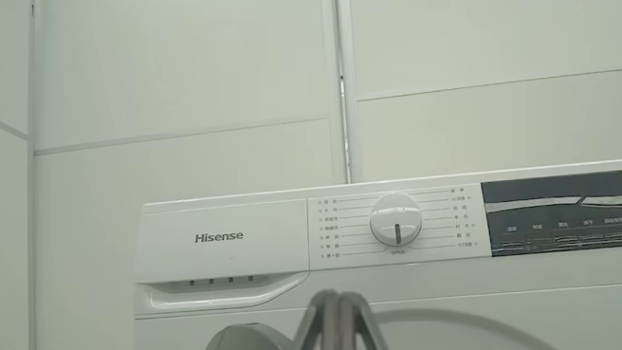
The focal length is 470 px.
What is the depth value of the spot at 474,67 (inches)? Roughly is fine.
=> 39in
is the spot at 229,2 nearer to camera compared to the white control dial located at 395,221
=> no
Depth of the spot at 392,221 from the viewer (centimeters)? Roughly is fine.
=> 38cm
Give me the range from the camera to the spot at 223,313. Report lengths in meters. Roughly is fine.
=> 0.37m
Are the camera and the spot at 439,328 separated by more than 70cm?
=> no
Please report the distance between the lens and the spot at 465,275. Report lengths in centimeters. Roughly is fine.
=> 37cm
